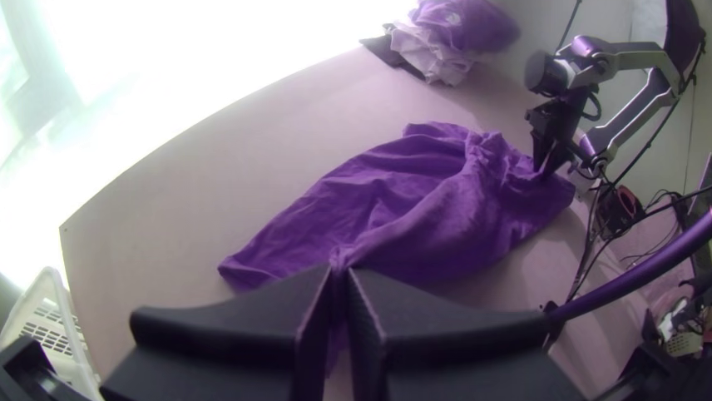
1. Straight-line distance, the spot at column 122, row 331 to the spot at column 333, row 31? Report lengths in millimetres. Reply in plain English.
The spot at column 333, row 31 lies at a distance from the spot at column 122, row 331 of about 911 mm.
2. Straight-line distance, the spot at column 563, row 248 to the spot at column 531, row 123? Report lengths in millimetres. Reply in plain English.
The spot at column 531, row 123 lies at a distance from the spot at column 563, row 248 of about 241 mm.
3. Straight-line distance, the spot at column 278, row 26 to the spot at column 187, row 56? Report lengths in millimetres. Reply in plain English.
The spot at column 187, row 56 lies at a distance from the spot at column 278, row 26 of about 253 mm.
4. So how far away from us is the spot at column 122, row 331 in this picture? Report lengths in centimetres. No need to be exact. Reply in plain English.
Along the camera's viewing axis, the spot at column 122, row 331 is 29 cm out.
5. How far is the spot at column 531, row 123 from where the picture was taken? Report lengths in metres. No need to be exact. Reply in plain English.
The spot at column 531, row 123 appears at a camera distance of 0.39 m.
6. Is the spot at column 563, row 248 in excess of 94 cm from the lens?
no
